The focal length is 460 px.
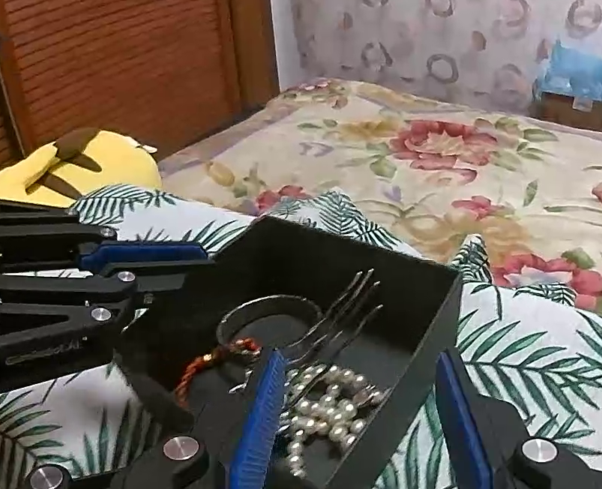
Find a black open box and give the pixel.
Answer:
[423,333]

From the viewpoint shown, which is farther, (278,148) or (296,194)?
(278,148)

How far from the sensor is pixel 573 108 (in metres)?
1.459

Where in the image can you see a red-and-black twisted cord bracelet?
[211,359]

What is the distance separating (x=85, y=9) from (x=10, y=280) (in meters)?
0.993

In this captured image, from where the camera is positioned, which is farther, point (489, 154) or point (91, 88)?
point (489, 154)

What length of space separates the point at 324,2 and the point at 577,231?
5.806 feet

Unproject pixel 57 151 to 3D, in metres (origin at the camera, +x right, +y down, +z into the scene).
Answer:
(-0.416, -0.154, 0.695)

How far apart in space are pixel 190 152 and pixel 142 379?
94.6 centimetres

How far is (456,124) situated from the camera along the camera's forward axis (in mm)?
1179

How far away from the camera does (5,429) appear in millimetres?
235

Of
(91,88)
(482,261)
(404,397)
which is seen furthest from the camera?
(91,88)

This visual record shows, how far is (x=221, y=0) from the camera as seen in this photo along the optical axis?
1216 mm

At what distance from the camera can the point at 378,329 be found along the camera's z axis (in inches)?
10.08

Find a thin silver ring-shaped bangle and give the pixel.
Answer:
(272, 307)

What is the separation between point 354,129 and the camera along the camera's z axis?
1.212m

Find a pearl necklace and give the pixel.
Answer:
(325, 408)

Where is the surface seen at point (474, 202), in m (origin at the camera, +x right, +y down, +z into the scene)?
(0.340, -0.083, 0.867)

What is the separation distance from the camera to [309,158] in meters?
1.089

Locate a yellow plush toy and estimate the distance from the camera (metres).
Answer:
(91,164), 0.723 metres

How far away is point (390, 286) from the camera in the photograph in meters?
0.239

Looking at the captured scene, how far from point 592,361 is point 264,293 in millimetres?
201
